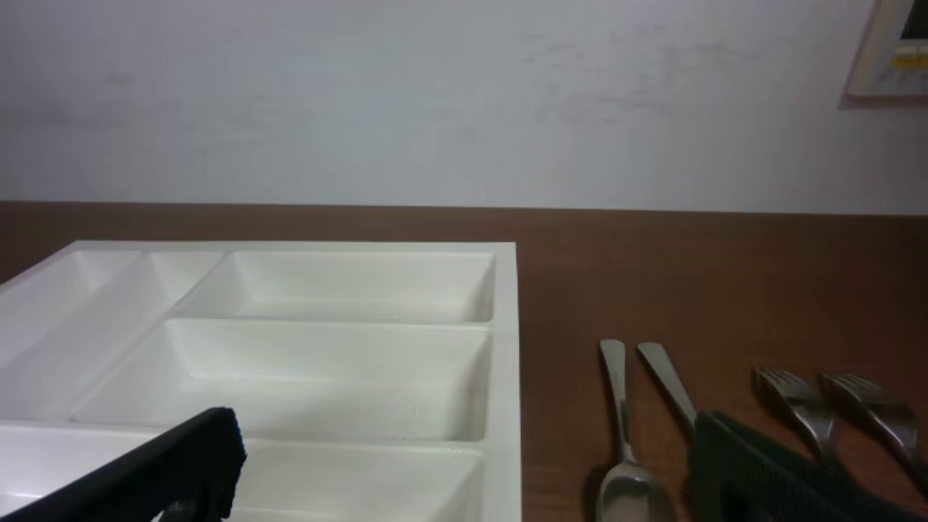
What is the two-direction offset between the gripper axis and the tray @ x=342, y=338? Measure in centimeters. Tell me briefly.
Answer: It's 8.4 centimeters to the left and 11.9 centimeters down.
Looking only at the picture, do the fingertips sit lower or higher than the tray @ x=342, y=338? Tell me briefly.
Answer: The fingertips are lower in the picture.
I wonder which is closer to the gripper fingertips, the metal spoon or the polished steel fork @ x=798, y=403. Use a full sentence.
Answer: Relative to the fingertips, the closer of the metal spoon and the polished steel fork @ x=798, y=403 is the metal spoon.
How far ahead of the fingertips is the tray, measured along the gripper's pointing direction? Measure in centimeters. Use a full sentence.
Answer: To be level with the tray, the gripper must still advance 20.8 centimeters.
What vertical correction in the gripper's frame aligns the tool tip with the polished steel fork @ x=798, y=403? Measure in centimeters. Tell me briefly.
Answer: Go 14.0 centimeters down.
